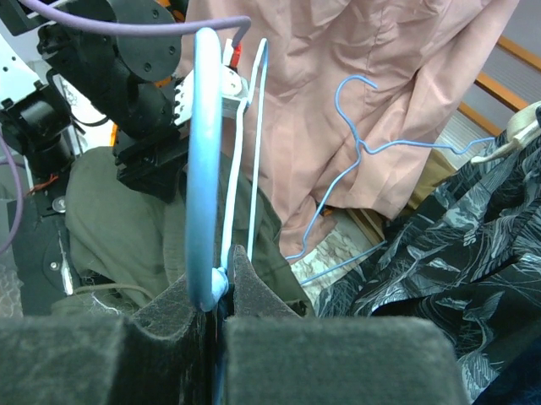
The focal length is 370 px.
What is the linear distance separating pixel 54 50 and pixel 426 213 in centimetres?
43.1

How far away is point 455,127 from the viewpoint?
740 mm

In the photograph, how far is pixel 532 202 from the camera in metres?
0.194

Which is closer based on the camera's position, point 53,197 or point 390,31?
point 390,31

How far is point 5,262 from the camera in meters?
0.469

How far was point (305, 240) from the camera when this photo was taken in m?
0.544

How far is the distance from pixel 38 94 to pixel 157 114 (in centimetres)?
24.5

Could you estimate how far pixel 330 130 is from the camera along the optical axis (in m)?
0.522

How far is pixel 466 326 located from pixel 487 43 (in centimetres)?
41.7

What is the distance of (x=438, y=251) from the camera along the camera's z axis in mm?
310

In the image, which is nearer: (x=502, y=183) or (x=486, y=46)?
(x=502, y=183)

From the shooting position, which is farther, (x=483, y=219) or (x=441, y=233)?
(x=441, y=233)

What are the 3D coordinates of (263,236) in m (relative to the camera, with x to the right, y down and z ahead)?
(-0.010, 0.044, 0.476)

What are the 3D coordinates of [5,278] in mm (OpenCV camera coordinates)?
(-354, 101, 457)

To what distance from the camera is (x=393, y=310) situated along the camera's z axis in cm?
21.5

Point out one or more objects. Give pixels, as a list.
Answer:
- hanger wire [203,152]

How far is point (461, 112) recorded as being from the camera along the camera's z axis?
2.533ft

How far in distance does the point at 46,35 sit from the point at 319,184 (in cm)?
38.7
